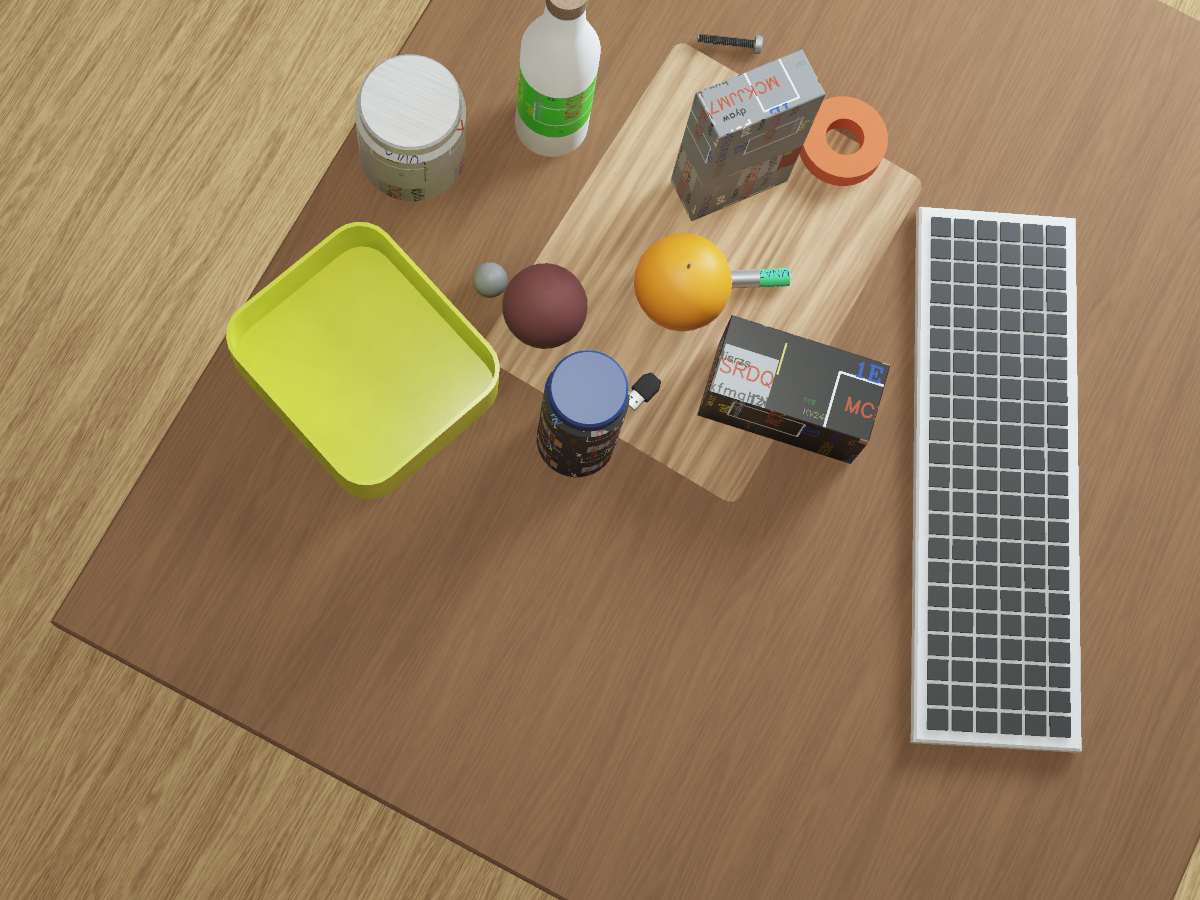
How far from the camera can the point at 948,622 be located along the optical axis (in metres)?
1.511

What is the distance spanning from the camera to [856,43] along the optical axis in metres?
1.643

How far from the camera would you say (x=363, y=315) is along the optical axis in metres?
1.551

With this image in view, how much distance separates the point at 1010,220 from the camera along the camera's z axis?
1.599m

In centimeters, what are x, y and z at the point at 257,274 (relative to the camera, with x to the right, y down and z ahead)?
(-41.9, -21.5, 239.8)

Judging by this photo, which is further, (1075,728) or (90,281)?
(90,281)

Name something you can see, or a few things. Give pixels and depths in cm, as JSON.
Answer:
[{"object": "ball", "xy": [544, 306], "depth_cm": 149.8}, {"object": "jar", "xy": [411, 127], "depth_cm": 148.3}]

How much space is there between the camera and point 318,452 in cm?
148.2

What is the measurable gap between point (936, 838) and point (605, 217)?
0.554 metres

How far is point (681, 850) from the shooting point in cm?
147.1

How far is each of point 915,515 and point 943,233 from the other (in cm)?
23.5

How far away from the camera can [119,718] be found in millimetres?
2257

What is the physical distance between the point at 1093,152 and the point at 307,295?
2.166ft

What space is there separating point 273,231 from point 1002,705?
124.7 cm

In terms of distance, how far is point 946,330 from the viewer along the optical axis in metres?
1.569

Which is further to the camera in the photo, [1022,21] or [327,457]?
[1022,21]

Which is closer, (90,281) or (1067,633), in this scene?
(1067,633)

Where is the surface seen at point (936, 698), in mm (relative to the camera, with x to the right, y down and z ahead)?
(257, 190, 1496)
